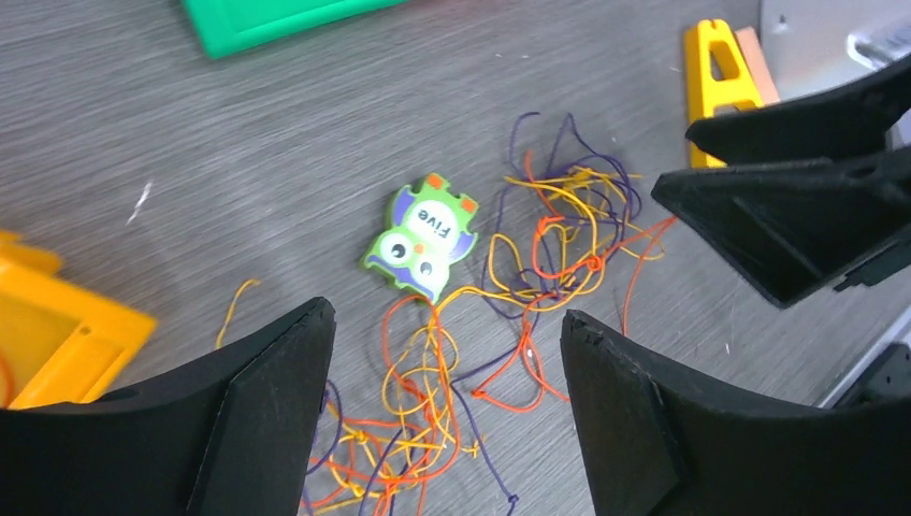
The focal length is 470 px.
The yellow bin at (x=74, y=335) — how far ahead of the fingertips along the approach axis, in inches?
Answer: 0.5 in
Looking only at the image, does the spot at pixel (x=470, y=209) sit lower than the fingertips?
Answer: no
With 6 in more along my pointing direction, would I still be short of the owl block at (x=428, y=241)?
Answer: no
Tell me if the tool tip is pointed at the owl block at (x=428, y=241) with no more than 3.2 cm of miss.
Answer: no
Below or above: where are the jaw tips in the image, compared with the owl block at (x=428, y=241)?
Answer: below
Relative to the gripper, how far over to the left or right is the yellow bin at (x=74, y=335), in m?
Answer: 0.149 m to the left
